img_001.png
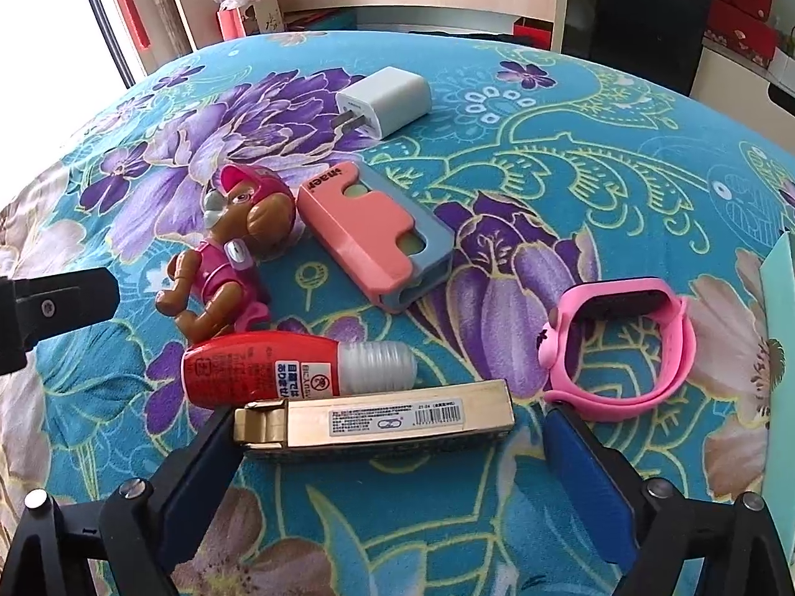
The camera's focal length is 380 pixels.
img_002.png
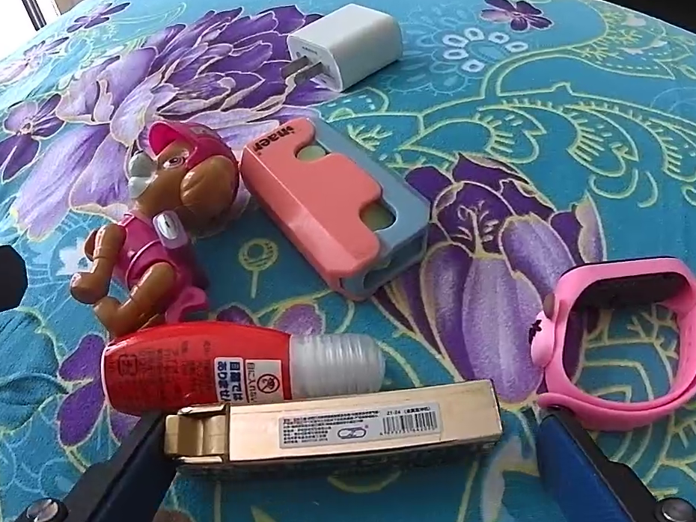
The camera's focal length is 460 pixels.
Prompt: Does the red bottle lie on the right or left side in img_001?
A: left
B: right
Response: A

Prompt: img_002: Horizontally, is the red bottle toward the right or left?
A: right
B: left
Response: B

